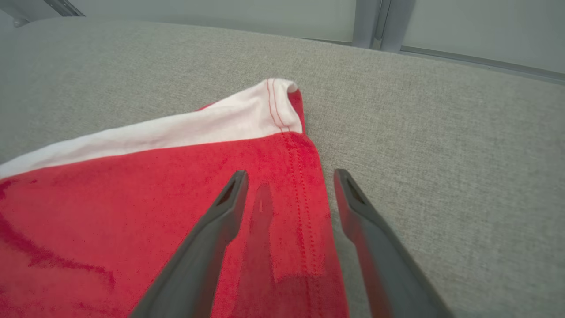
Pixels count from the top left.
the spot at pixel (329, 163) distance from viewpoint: 5 in
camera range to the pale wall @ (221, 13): 20 in
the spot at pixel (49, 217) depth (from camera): 6 in
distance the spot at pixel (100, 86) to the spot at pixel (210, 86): 5 in
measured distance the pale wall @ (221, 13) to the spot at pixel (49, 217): 21 in
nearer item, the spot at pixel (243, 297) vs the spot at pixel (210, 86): the spot at pixel (243, 297)
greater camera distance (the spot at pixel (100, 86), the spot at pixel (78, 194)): the spot at pixel (100, 86)
